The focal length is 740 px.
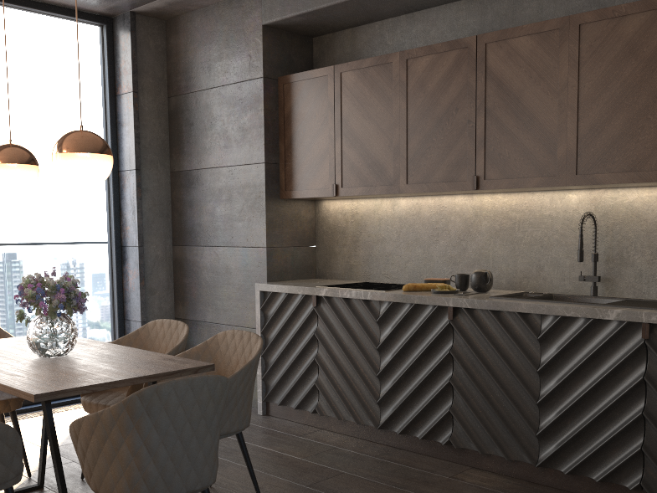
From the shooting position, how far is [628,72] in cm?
360

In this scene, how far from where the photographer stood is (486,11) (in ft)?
15.0

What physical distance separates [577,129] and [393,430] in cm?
204

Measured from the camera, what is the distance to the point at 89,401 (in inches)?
152

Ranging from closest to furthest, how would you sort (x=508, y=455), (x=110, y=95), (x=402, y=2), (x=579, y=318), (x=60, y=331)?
(x=60, y=331) → (x=579, y=318) → (x=508, y=455) → (x=402, y=2) → (x=110, y=95)

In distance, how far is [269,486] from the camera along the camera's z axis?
380 centimetres

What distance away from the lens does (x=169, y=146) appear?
618 centimetres

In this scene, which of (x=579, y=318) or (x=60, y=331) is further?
(x=579, y=318)

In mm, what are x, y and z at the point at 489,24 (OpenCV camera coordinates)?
(981, -1348, 4564)

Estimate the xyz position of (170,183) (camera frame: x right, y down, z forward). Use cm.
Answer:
(-129, -51, 619)

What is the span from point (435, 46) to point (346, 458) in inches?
97.5

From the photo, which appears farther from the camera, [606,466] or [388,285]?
[388,285]

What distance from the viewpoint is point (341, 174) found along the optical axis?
5.00 m

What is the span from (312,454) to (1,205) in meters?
2.97

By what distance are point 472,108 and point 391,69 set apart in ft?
2.23

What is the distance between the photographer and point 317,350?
490cm

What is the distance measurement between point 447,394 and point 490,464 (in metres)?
0.46

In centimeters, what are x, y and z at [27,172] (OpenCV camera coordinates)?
(-141, -34, 359)

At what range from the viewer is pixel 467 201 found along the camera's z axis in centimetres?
470

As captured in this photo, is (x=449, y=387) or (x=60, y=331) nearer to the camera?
(x=60, y=331)

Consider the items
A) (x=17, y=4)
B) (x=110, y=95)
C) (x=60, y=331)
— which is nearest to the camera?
(x=60, y=331)

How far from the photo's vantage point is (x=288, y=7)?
5.12m

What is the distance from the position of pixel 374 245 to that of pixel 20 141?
2710 mm
